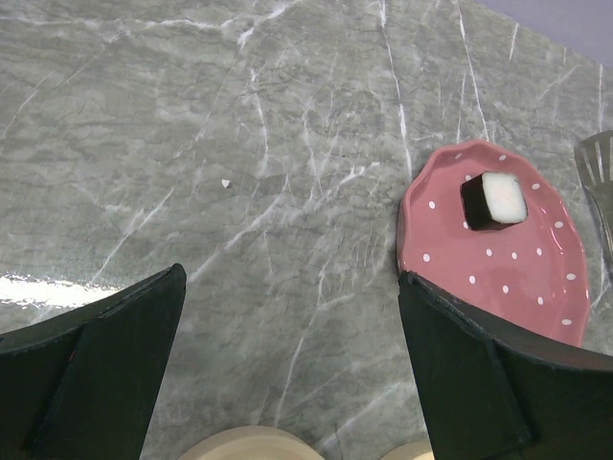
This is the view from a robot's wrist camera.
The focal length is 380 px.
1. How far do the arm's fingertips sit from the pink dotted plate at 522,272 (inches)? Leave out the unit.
9.9
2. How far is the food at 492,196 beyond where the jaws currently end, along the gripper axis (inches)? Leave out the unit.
4.9
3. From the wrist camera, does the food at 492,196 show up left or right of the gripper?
right
